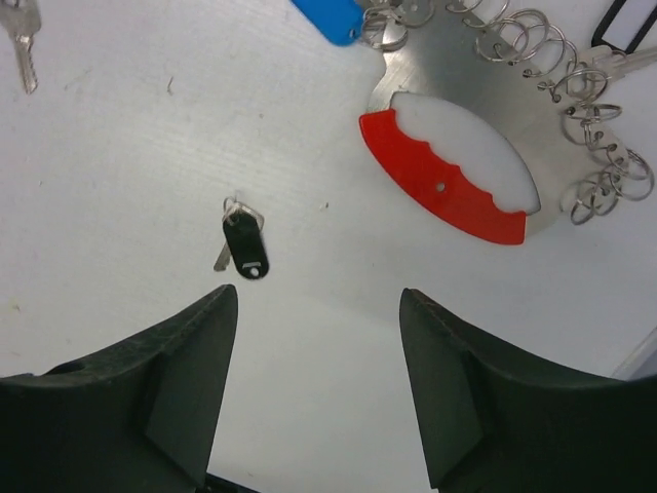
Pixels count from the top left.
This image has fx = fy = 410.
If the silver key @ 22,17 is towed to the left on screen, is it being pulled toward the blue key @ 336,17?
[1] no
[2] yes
[1] no
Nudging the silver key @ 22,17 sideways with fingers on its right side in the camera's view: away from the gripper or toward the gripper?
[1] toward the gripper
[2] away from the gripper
[2] away from the gripper
